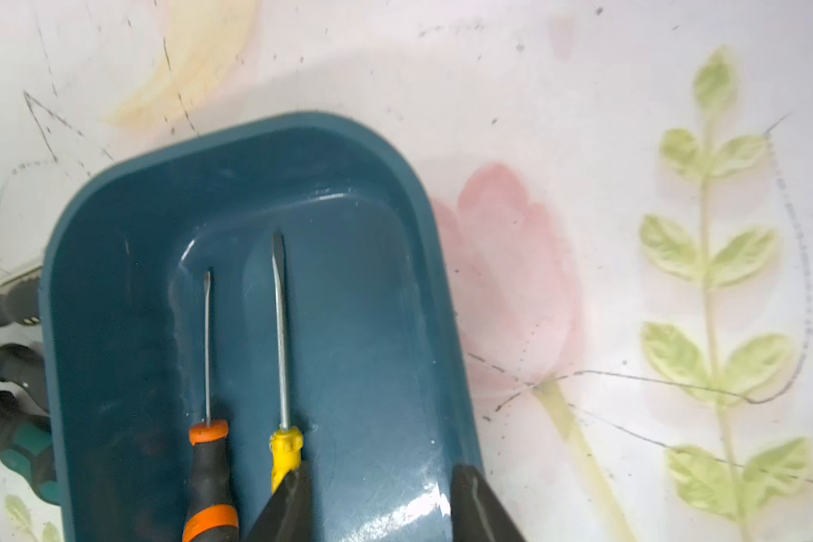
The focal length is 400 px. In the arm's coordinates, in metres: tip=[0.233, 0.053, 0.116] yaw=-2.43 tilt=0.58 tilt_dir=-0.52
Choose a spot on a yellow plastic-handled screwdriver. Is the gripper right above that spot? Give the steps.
Yellow plastic-handled screwdriver: pixel (288, 437)
Spot straight below the gripper: (424, 391)
Error right in the picture ≈ -0.066 m
Error up in the picture ≈ -0.022 m
Picture right, in the arm's axes = (cos(yaw), sin(yaw)) = (cos(-2.43), sin(-2.43)) = (-0.757, -0.653)
Picture up, in the arm's axes = (-sin(yaw), cos(yaw)) = (0.653, -0.757)
Move = error right × picture right + error up × picture up = -0.066 × (-0.757, -0.653) + (-0.022) × (0.653, -0.757) = (0.036, 0.060) m
Target = tip + move = (0.233, 0.053) + (0.036, 0.060) = (0.269, 0.113) m
Length of the move = √(0.036² + 0.060²) = 0.070 m
Lined up (within 0.02 m)? 0.070 ≥ 0.02, so no
